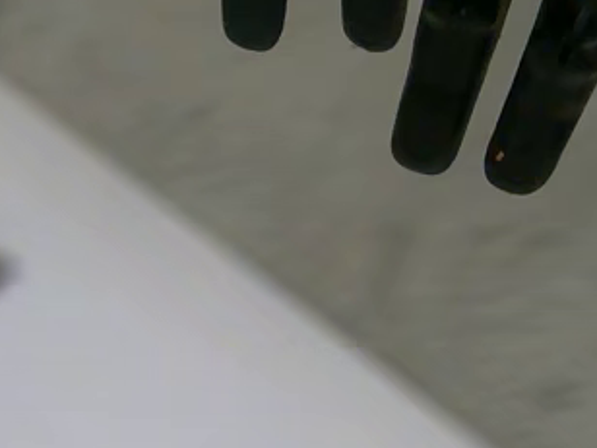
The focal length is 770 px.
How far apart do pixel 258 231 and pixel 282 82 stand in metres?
0.140

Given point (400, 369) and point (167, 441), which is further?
point (400, 369)

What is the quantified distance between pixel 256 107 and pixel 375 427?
330 mm

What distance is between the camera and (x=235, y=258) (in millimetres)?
750

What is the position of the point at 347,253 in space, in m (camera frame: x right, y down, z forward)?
(0.043, 0.027, 0.698)

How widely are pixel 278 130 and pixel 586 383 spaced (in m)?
0.345

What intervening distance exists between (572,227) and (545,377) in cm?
11.9

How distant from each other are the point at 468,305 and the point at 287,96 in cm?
25.2

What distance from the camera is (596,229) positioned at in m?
0.601

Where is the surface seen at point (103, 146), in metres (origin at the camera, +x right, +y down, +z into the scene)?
(-0.213, -0.084, 0.831)

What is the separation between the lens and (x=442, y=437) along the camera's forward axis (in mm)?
618

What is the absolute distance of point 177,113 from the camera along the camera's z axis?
786mm

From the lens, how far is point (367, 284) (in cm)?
68.8

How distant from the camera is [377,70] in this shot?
0.684m

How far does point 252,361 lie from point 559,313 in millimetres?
243

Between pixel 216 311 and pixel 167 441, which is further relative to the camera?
pixel 216 311

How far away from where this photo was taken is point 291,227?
72.4 centimetres

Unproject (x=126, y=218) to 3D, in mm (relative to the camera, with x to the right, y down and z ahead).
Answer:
(-161, -5, 713)

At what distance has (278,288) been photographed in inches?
28.70

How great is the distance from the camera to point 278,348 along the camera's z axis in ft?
2.010

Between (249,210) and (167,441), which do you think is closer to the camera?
(167,441)
